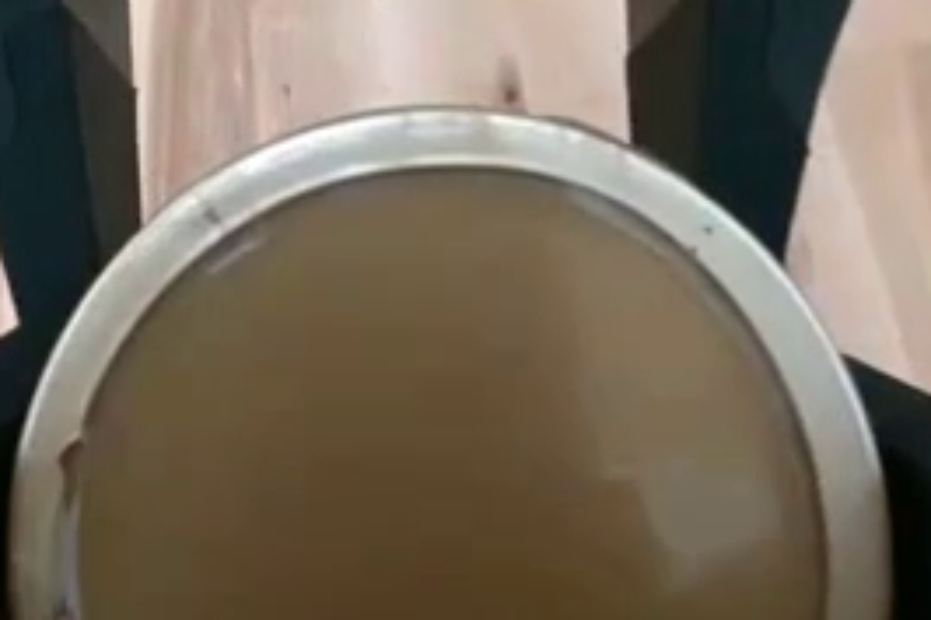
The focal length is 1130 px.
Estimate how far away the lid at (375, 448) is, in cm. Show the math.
Physical size ≈ 5.3 cm
Edges: (22, 448), (869, 448)
Size in the image = 869 - 22 = 847 px
Distance from the camera = focal length * physical size / size in the image = 1130 * 5.3 / 847 = 7.1 cm
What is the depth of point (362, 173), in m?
0.073
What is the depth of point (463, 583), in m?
0.071
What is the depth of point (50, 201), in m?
0.111
